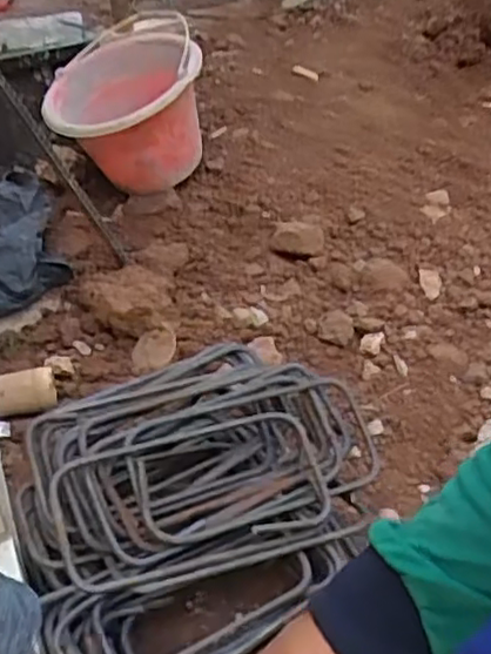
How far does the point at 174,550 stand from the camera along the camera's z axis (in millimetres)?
660

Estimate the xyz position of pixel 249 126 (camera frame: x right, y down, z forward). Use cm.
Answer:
(0.8, -40.4, 150.4)

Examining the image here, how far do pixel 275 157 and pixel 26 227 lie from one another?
48.9cm

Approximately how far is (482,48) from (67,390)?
3.537 ft

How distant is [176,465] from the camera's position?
79.9 cm

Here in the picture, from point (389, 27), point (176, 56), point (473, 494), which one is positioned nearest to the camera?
point (473, 494)

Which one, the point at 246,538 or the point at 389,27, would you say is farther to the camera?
the point at 389,27

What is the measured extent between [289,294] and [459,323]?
246 millimetres

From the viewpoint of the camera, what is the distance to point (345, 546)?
69.8 cm

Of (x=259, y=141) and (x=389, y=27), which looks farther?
(x=389, y=27)

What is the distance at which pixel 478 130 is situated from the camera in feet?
4.441

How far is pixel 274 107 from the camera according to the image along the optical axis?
152.7 centimetres

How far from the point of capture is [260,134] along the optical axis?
1.475m

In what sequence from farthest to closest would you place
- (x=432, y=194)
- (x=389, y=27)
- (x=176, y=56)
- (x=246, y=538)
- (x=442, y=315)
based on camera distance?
(x=389, y=27)
(x=176, y=56)
(x=432, y=194)
(x=442, y=315)
(x=246, y=538)

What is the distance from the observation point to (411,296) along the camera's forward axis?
1.086m

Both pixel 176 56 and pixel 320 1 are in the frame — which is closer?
pixel 176 56

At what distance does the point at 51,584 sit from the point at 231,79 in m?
1.255

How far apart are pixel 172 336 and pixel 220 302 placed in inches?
4.19

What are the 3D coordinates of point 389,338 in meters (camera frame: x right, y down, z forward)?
(0.196, 0.016, 1.031)

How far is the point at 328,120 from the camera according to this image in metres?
1.453

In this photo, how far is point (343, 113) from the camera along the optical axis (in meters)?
1.461

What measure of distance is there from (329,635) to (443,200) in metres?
0.966

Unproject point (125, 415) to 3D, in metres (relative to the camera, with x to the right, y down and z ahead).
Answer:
(-0.116, 0.084, 0.730)
